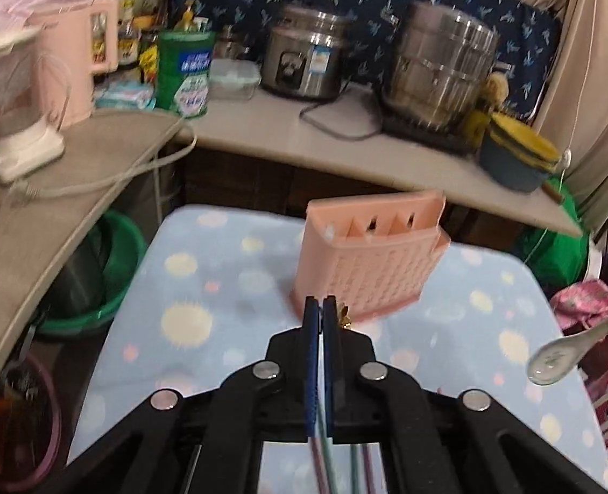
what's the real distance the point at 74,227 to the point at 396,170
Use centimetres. 60.1
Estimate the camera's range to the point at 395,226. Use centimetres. 37.1
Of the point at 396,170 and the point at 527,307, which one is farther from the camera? point at 396,170
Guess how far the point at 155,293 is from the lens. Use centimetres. 38.6
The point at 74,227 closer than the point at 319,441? no
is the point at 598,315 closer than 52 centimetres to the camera no
